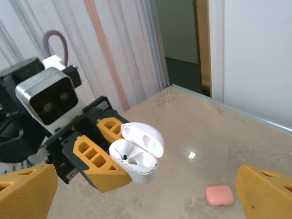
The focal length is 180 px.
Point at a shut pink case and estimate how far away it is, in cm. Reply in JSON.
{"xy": [219, 195], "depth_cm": 41.3}
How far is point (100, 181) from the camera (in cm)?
16.3
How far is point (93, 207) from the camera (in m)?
0.48
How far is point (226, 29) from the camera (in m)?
0.63
